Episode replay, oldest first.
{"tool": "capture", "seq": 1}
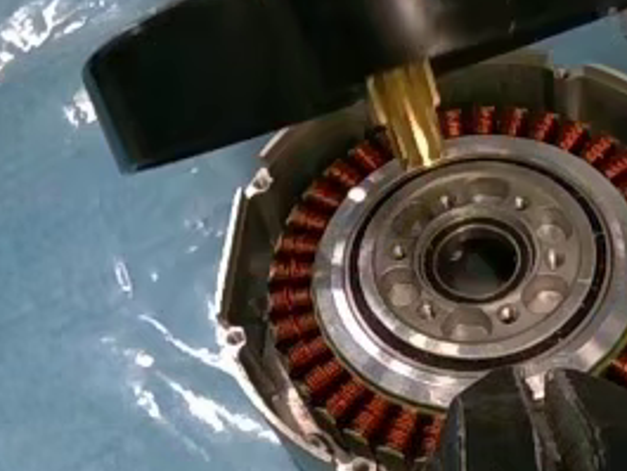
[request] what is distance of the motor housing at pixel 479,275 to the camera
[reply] 16.5 cm or so.
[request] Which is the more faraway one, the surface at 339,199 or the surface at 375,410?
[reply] That's the surface at 339,199.
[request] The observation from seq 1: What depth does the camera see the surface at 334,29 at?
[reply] Estimated at 11.3 cm.
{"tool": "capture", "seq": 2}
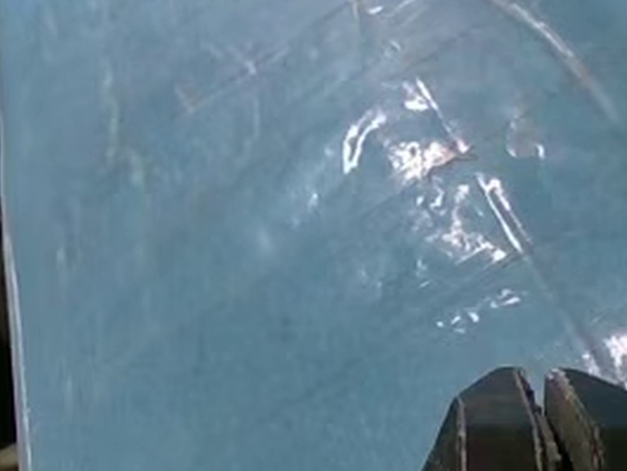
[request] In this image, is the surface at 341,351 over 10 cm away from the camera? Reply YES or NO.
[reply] YES.
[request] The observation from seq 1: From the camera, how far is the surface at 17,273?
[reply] 23.9 cm, roughly.
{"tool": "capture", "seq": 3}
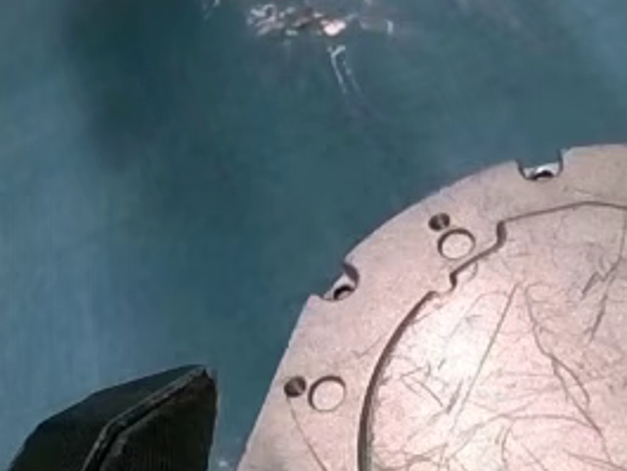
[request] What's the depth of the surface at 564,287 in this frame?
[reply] That's 10.7 cm.
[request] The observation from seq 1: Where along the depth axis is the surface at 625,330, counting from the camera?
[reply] About 15.0 cm.
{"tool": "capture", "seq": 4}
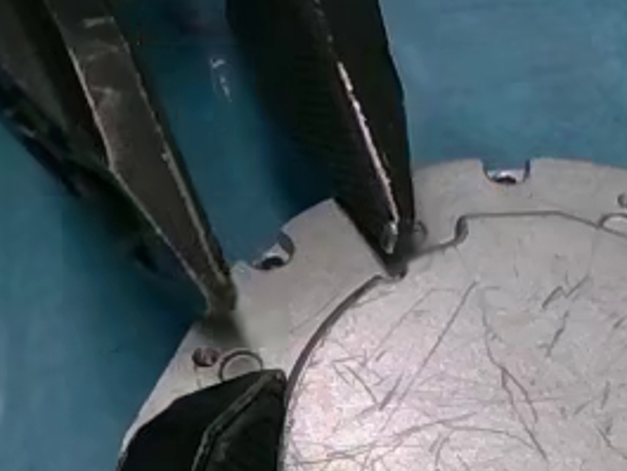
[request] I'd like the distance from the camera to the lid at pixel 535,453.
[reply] Looks like 9.0 cm.
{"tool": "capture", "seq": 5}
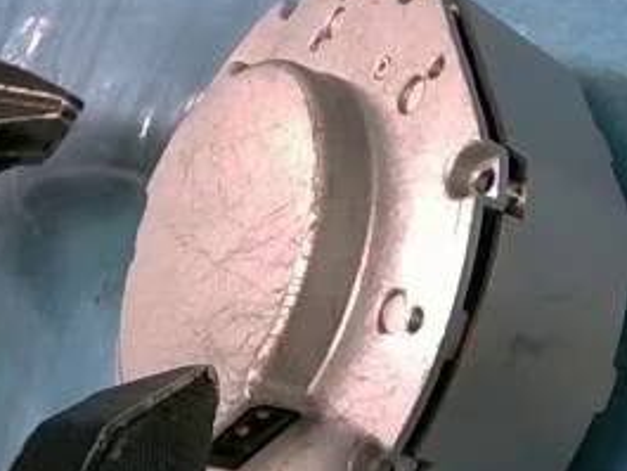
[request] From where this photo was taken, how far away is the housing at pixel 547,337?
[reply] 11.0 cm.
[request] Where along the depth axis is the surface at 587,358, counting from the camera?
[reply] The camera is 11.9 cm from the surface at 587,358.
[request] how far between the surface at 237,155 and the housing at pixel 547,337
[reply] ~5.3 cm
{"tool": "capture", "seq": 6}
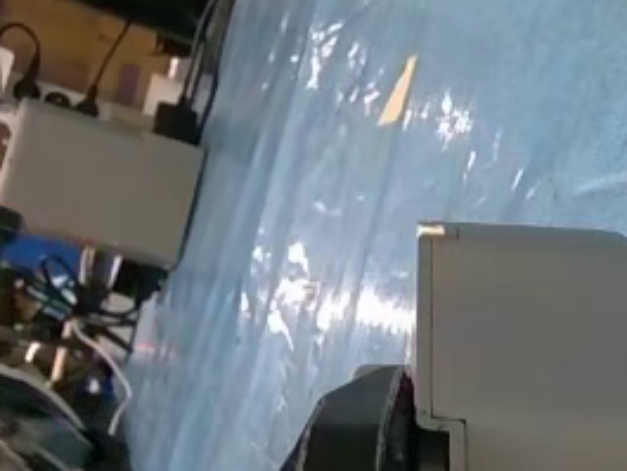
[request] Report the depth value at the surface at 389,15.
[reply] Depth: 40.3 cm.
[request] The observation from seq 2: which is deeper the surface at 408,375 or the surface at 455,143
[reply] The surface at 455,143 is deeper.
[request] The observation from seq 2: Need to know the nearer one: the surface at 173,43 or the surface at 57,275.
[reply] The surface at 57,275.
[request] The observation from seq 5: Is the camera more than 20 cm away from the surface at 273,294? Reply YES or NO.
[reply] NO.
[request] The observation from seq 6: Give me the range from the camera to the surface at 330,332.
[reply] It's 36.2 cm away.
